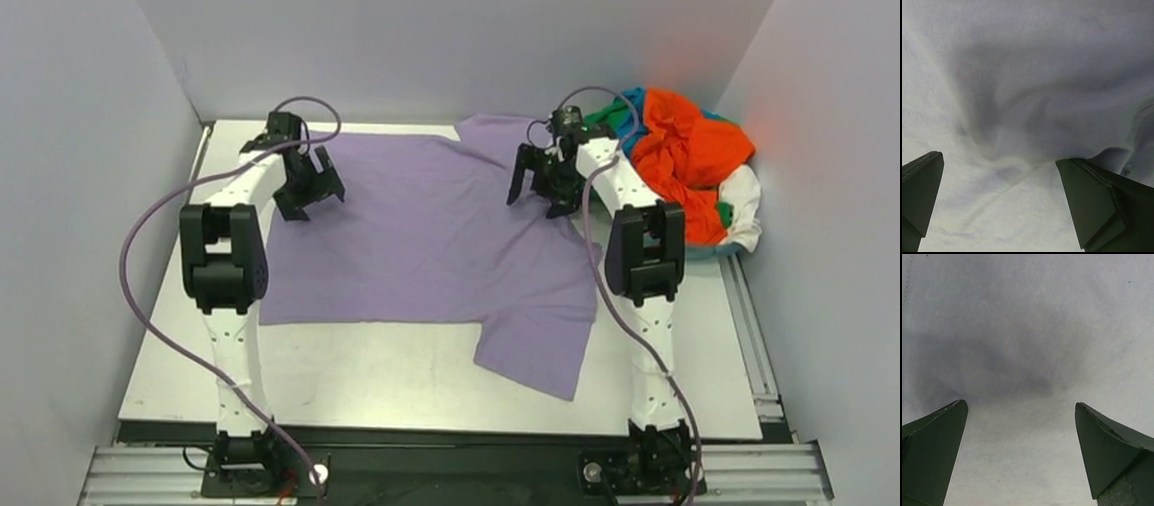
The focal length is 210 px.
Estimate the distance between the fingertips and the puckered wrinkle located at (992,143). Give it in cm.

Approx. 0.8 centimetres

